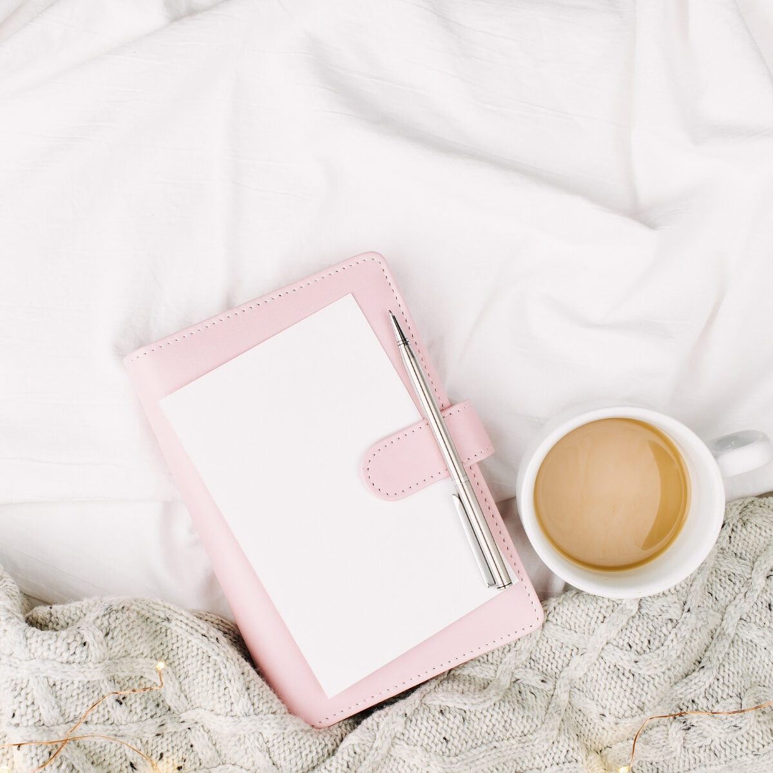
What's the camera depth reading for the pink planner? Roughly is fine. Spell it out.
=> Forty-seven centimetres
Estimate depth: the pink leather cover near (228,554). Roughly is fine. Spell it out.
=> Forty-seven centimetres
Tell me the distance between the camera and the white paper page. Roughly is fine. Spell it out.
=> Forty-seven centimetres
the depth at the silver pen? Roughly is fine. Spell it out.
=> Forty-seven centimetres
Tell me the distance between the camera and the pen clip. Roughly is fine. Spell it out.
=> Forty-seven centimetres
